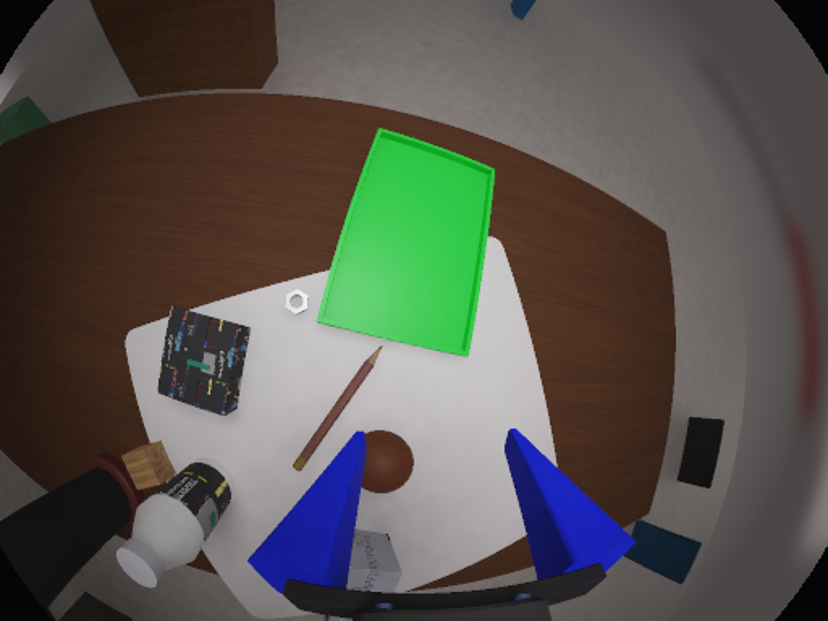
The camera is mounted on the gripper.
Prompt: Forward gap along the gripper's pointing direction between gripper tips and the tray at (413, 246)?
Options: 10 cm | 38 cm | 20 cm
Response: 20 cm

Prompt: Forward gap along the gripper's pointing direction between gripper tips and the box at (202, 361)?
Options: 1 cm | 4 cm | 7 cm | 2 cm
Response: 7 cm

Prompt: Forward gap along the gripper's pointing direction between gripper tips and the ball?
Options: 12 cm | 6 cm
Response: 6 cm

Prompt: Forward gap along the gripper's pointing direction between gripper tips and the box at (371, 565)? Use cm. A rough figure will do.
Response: 1 cm

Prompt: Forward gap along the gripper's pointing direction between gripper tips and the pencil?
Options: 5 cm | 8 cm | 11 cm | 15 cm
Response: 11 cm

